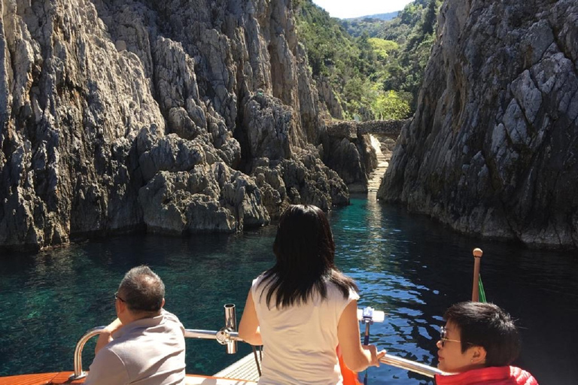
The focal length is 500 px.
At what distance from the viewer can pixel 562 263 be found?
2241cm

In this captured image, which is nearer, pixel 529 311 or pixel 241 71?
pixel 529 311

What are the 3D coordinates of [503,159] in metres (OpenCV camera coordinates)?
(12.33, -1.93, 28.70)

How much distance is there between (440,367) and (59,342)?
12.4 meters

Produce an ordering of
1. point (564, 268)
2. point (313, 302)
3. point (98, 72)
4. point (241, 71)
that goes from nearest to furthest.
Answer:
point (313, 302)
point (564, 268)
point (98, 72)
point (241, 71)

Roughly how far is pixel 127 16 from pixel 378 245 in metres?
26.6

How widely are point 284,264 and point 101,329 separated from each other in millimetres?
2426

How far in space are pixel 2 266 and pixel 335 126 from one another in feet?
148

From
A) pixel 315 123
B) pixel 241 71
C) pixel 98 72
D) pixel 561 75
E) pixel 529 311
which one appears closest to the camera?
pixel 529 311

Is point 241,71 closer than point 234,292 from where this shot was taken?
No

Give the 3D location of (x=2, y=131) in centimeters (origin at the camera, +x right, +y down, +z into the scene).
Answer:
(-1394, -295, 2427)

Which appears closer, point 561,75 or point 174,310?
point 174,310

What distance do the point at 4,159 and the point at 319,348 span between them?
82.6 feet

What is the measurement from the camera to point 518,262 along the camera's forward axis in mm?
22594

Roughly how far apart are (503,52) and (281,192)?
17731 millimetres

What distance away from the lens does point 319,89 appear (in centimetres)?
7169

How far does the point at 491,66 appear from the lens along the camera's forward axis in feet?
103

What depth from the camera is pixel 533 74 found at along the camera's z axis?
28125mm

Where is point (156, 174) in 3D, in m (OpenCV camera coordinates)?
(-8.17, -1.14, 30.84)

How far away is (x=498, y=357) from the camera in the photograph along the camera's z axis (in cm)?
329

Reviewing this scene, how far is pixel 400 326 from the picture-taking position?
14.7 meters

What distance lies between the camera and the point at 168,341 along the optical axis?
13.2 ft

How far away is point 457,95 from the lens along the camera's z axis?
123 ft
